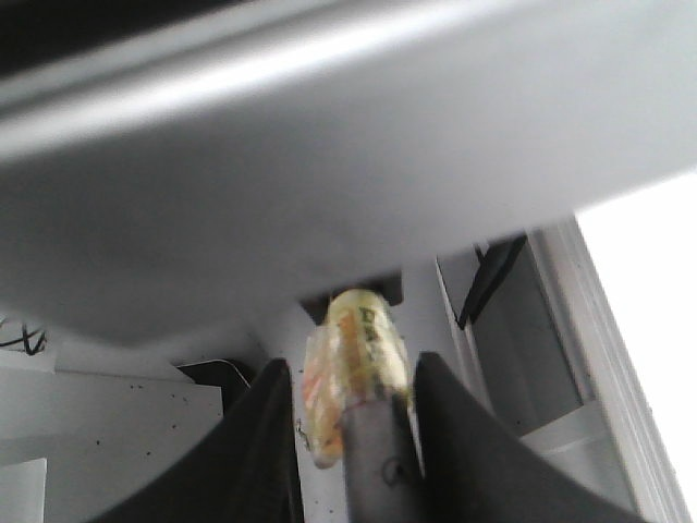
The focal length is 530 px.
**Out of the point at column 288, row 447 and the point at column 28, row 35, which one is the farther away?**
The point at column 288, row 447.

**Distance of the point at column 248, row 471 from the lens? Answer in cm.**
7.3 cm.

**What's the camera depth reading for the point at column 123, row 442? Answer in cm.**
60.3 cm.

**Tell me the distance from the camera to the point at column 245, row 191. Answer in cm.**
3.6 cm.

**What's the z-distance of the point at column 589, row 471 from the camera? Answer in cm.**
36.8 cm.

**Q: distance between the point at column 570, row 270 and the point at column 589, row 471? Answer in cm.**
18.4 cm.

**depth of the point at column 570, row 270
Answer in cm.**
26.3 cm.

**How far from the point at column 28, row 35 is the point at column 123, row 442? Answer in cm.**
65.4 cm.

